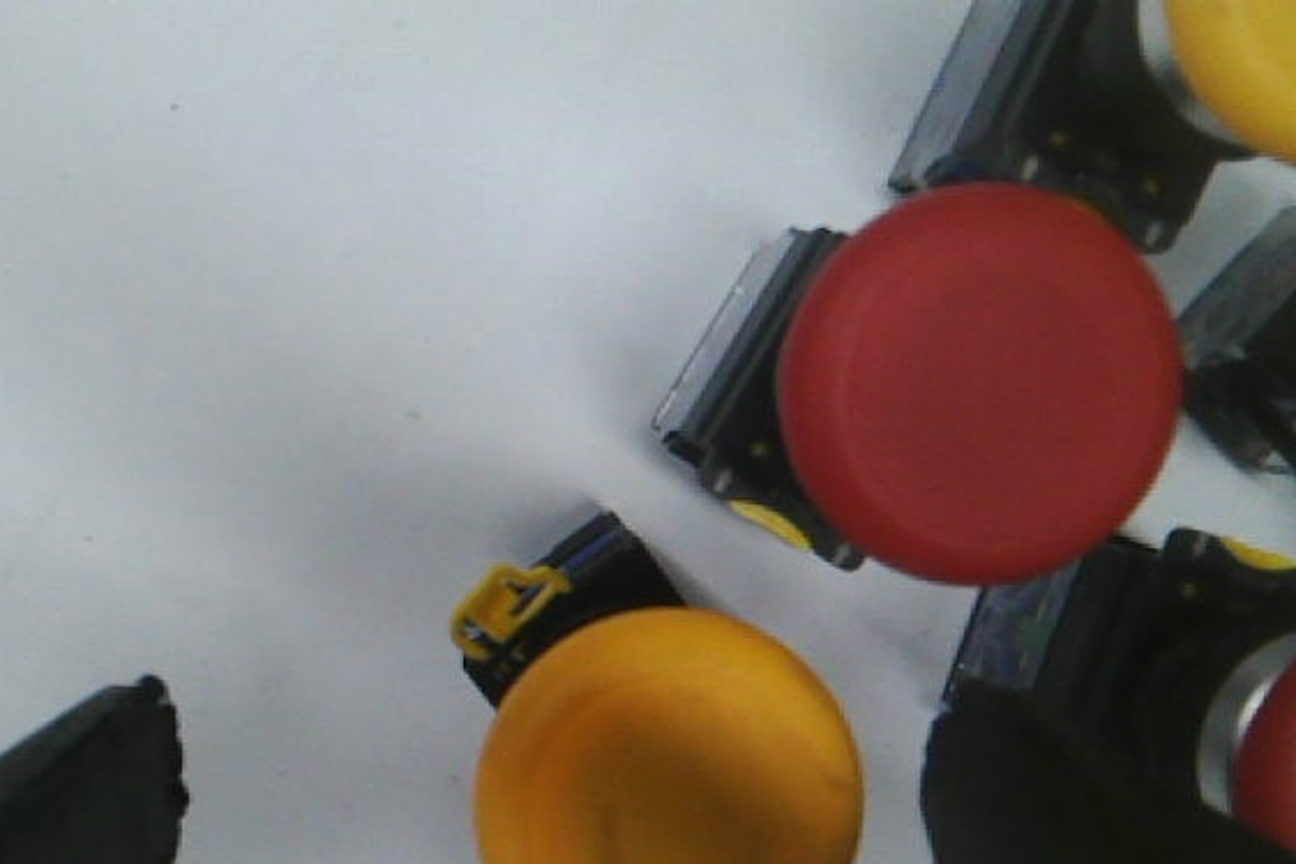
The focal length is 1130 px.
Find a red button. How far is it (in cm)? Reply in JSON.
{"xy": [981, 367], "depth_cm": 10.8}
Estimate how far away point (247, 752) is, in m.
0.181
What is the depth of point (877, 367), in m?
0.107
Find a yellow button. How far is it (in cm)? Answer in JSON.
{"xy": [667, 782], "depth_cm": 11.1}
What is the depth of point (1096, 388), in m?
0.109
